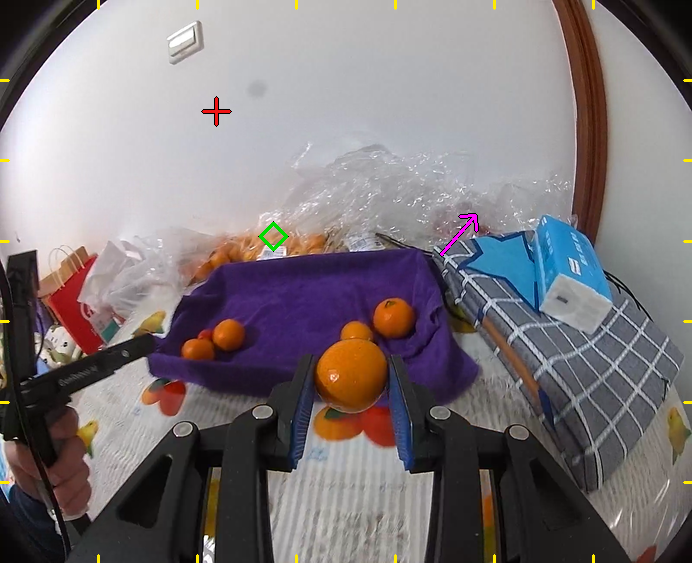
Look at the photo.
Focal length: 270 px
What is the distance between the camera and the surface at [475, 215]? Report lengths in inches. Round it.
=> 16 inches.
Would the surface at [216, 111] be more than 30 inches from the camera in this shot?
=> No.
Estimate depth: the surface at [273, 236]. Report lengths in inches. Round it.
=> 19 inches.
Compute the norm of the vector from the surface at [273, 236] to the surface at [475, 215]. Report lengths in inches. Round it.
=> 14 inches.
